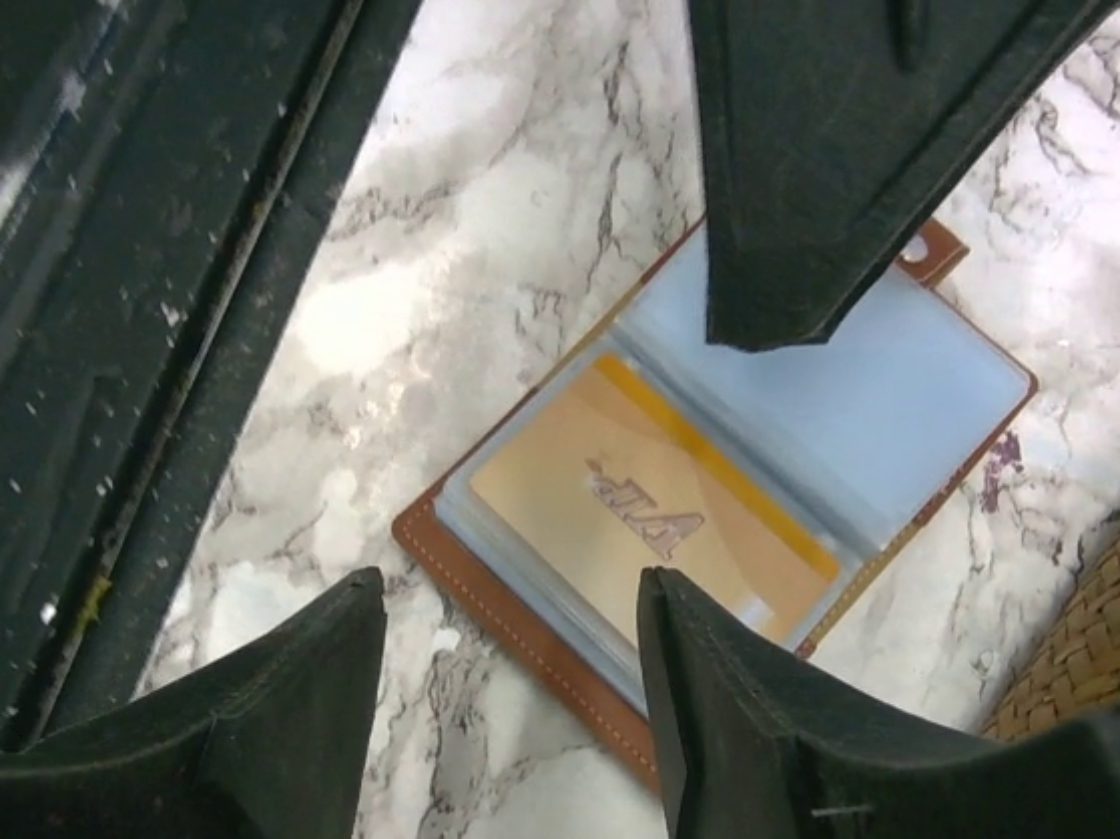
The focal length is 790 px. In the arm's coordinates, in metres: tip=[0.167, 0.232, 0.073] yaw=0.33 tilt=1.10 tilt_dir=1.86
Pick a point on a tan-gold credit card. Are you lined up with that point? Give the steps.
Tan-gold credit card: pixel (615, 490)
Where the gripper would land if lowered straight down: (511, 611)
Gap right in the image ≈ 0.027 m
Gap up in the image ≈ 0.030 m
Image right, in the arm's axes = (cos(yaw), sin(yaw)) = (cos(0.33), sin(0.33)) = (0.946, 0.324)
Image up, in the arm's axes = (-sin(yaw), cos(yaw)) = (-0.324, 0.946)
Move = gap right × image right + gap up × image up = 0.027 × (0.946, 0.324) + 0.030 × (-0.324, 0.946) = (0.016, 0.037) m
Target = tip + move = (0.167, 0.232) + (0.016, 0.037) = (0.183, 0.269) m
Distance to move = √(0.016² + 0.037²) = 0.040 m
Lined up (within 0.02 m)? 0.040 ≥ 0.02, so no
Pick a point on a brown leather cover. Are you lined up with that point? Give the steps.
Brown leather cover: pixel (454, 571)
Where the gripper would land if lowered straight down: (511, 611)
Gap right in the image ≈ -0.014 m
Gap up in the image ≈ 0.010 m
Image right, in the arm's axes = (cos(yaw), sin(yaw)) = (cos(0.33), sin(0.33)) = (0.946, 0.324)
Image up, in the arm's axes = (-sin(yaw), cos(yaw)) = (-0.324, 0.946)
Move = gap right × image right + gap up × image up = -0.014 × (0.946, 0.324) + 0.010 × (-0.324, 0.946) = (-0.016, 0.005) m
Target = tip + move = (0.167, 0.232) + (-0.016, 0.005) = (0.151, 0.237) m
Distance to move = √((-0.016)² + 0.005²) = 0.017 m
Lined up (within 0.02 m)? 0.017 < 0.02, so yes
